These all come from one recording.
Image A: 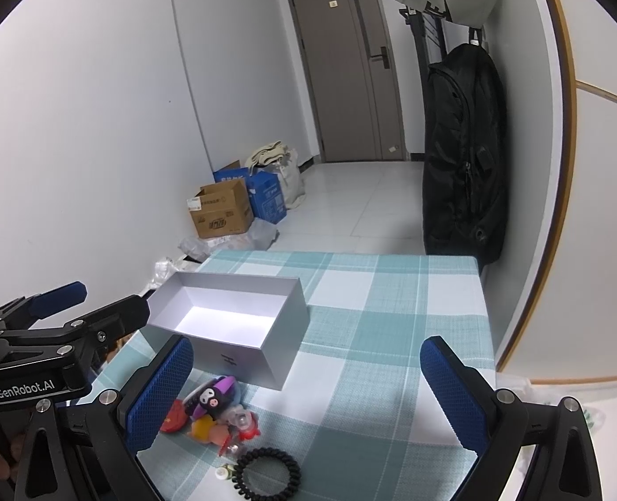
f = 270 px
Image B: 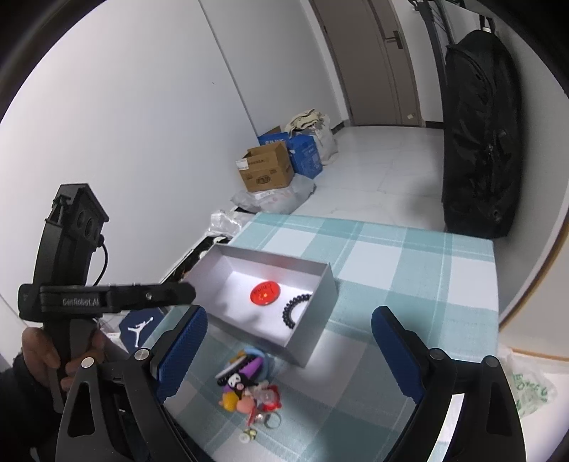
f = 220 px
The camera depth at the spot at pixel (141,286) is 5 in.
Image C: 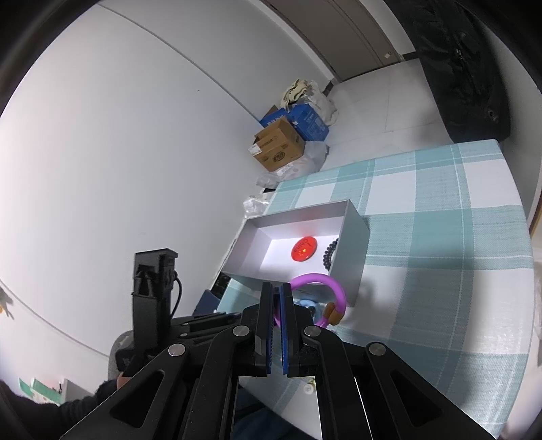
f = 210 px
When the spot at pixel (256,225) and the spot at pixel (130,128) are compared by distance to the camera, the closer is the spot at pixel (256,225).
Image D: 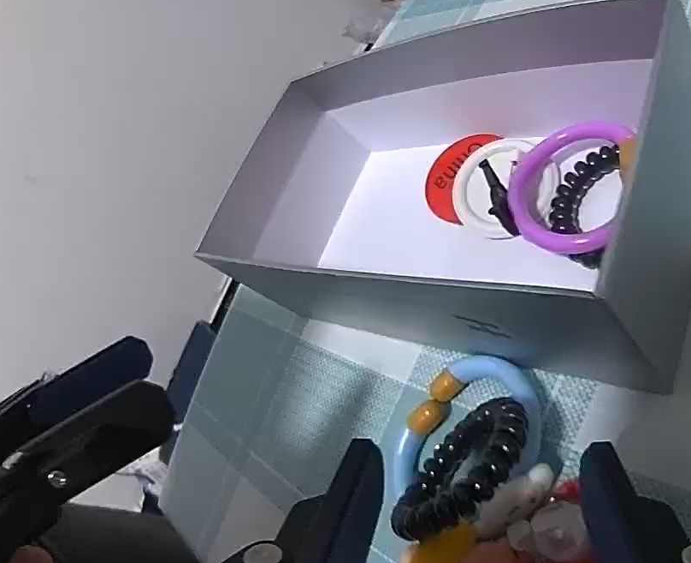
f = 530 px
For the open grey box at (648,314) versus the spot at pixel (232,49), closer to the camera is the open grey box at (648,314).
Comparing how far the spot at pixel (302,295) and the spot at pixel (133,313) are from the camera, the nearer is the spot at pixel (302,295).
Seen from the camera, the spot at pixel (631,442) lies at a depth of 5 in.
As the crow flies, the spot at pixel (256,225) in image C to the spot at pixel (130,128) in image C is 39 in.
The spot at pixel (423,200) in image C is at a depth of 8 in.
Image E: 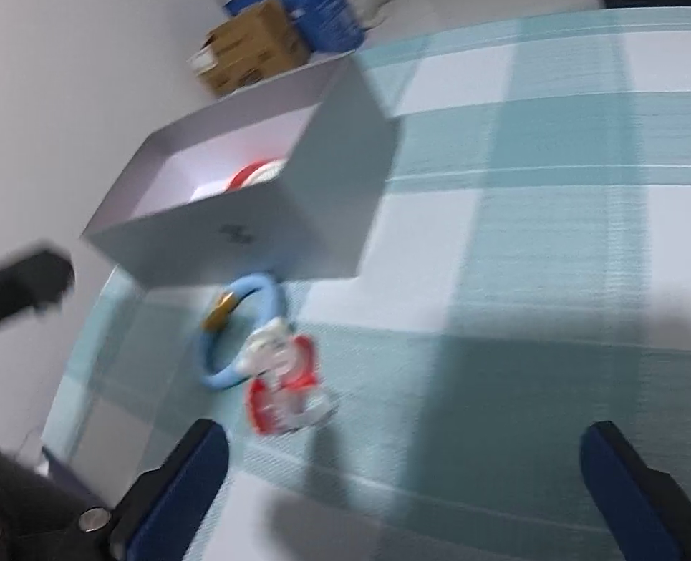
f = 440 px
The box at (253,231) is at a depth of 7 in.
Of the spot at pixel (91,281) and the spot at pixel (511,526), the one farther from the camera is the spot at pixel (91,281).
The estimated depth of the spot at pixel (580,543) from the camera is 4 in.
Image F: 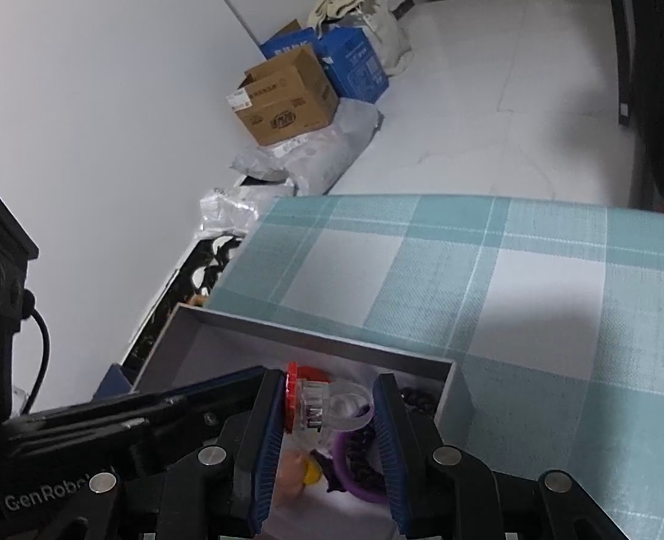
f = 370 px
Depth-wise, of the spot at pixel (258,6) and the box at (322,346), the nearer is the box at (322,346).
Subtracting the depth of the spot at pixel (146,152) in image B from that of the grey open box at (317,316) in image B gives -23 in.
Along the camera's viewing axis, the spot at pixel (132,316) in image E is 11 in out.
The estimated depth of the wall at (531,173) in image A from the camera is 11 in.
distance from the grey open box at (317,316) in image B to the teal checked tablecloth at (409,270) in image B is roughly 5 in
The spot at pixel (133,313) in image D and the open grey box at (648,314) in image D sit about 41 in from each other.
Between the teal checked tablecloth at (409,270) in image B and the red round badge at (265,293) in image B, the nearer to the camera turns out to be the teal checked tablecloth.
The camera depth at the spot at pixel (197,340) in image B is 4 in.
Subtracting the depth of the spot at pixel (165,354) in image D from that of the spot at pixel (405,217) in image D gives -33 in.
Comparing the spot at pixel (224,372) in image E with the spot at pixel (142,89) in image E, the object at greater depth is the spot at pixel (142,89) in image E.
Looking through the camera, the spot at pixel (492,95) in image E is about 9 in away.
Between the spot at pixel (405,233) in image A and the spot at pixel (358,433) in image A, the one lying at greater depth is the spot at pixel (405,233) in image A.
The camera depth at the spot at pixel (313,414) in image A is 8 in.
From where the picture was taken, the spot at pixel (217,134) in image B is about 42 in away.
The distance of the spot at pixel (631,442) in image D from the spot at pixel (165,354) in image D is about 42 in.
